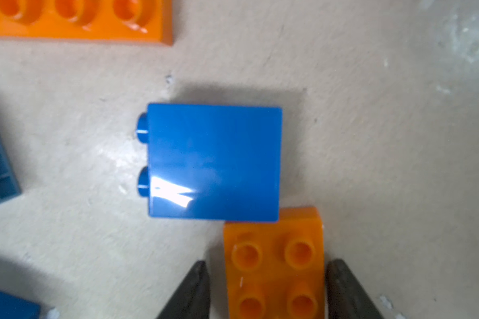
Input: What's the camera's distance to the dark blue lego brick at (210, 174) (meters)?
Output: 0.079 m.
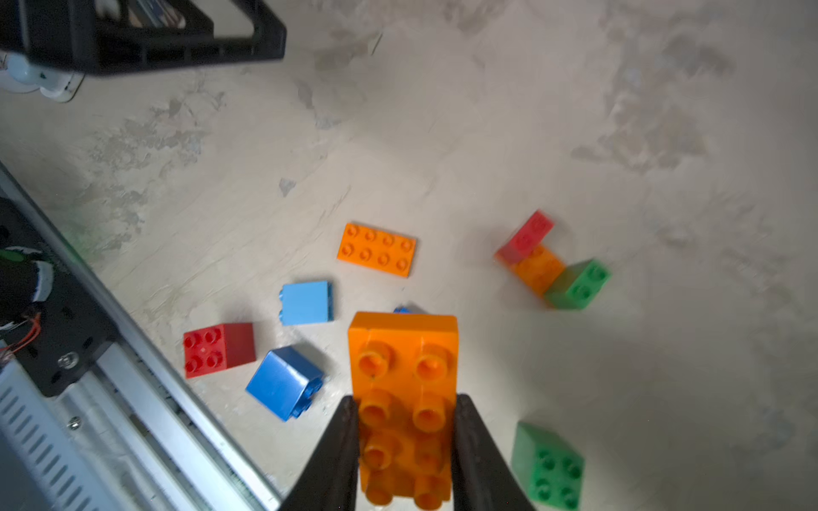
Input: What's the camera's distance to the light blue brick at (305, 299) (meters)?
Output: 0.240 m.
